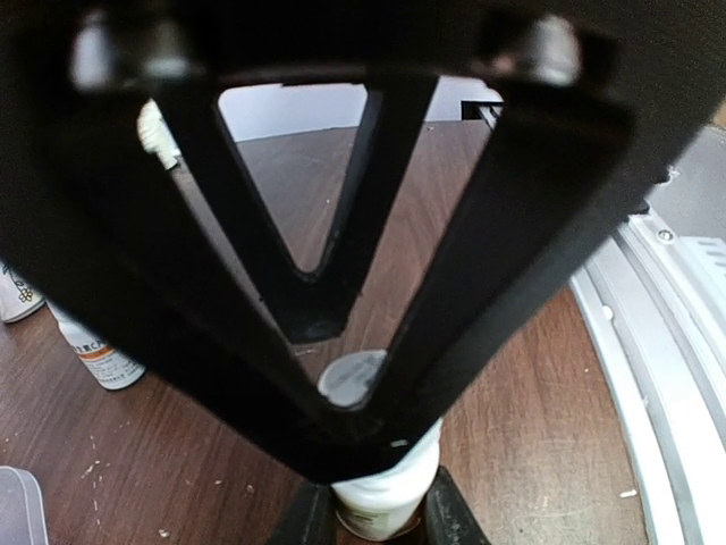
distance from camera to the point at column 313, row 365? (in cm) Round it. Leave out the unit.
15
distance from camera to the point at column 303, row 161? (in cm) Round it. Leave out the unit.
35
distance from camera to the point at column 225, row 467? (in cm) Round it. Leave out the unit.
12
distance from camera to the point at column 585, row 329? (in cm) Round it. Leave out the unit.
15
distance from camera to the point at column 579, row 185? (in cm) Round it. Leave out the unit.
3
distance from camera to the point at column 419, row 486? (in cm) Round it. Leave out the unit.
7
